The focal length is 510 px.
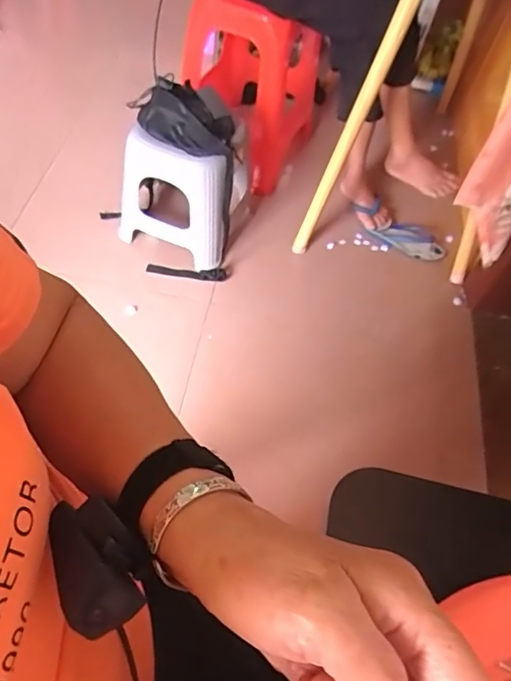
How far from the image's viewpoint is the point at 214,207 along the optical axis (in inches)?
51.93

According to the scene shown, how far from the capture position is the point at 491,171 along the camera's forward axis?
3.779 ft

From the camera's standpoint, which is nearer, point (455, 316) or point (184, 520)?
point (184, 520)

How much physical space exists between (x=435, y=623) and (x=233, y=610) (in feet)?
0.233

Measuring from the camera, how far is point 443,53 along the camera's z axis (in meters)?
2.254

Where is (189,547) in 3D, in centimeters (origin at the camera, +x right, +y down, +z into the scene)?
(-2.7, 8.5, 20.1)

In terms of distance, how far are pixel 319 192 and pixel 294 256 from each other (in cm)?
21.4

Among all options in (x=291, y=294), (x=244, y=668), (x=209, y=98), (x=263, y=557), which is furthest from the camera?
(x=291, y=294)

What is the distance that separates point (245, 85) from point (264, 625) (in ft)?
6.482

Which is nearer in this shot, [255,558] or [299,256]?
[255,558]

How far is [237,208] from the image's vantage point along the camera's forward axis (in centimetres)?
159.2

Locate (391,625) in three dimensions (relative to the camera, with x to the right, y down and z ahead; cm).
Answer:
(4.8, 10.0, 17.6)

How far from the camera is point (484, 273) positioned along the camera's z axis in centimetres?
146.8

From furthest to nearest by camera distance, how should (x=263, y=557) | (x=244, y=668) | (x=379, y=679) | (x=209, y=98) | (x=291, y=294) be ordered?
(x=291, y=294), (x=209, y=98), (x=244, y=668), (x=263, y=557), (x=379, y=679)

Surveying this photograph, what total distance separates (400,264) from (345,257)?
162mm

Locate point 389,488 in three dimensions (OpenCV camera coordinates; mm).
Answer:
(85, 96, 329)

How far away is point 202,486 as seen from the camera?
22.3 centimetres

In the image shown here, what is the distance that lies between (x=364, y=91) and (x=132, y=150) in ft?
2.002

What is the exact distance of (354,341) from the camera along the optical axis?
1416 millimetres

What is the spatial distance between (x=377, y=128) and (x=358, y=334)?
23.82 inches

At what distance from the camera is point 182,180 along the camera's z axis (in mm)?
1267

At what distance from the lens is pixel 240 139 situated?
52.24 inches

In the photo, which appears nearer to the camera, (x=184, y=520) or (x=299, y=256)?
(x=184, y=520)
